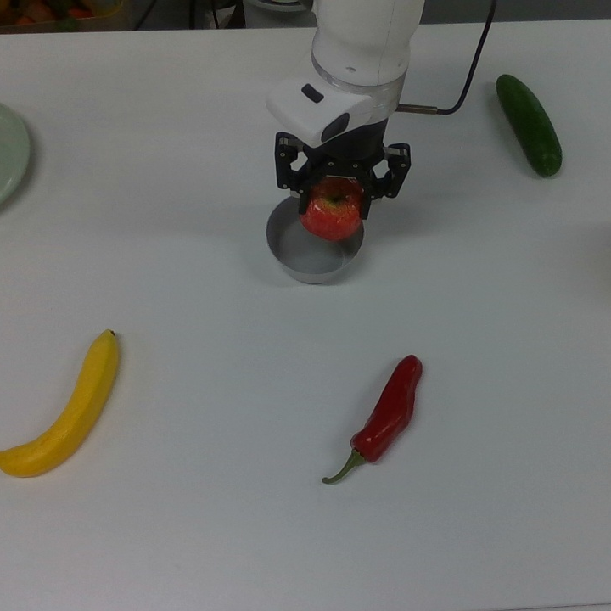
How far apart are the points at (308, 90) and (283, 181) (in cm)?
15.7
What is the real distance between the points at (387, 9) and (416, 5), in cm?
2.9
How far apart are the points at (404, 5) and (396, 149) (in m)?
0.205
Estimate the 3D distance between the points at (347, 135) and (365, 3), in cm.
14.8
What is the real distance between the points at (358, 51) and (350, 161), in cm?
16.0
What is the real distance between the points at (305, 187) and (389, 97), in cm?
16.9
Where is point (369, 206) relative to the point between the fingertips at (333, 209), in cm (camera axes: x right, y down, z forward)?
4.1, 0.0, -2.0
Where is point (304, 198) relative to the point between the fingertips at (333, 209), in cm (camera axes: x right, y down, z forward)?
-3.1, -0.8, -3.4
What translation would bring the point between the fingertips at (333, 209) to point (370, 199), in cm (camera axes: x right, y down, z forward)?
4.2, -0.6, -3.0
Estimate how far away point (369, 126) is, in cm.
70.5
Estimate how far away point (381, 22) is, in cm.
59.6
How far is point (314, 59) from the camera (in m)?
0.662
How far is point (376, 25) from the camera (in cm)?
59.8
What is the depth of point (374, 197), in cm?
82.5
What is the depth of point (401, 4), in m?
0.588
